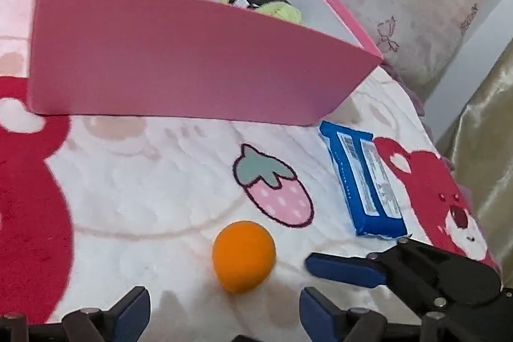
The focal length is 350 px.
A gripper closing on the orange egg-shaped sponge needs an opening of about 4.1 cm.
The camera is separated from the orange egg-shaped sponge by 20.7 cm.
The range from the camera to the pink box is 19.0 cm.
